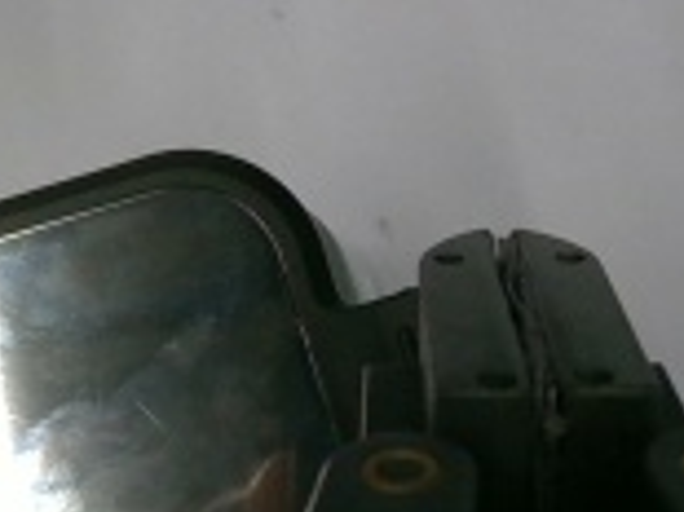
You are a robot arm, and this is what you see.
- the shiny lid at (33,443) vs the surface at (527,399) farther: The shiny lid at (33,443)
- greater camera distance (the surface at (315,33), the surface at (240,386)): The surface at (315,33)
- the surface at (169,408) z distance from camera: 12 centimeters
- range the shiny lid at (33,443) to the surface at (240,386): 3 centimeters
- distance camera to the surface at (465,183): 20 centimeters
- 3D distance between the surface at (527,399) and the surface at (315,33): 15 centimeters
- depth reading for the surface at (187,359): 12 centimeters
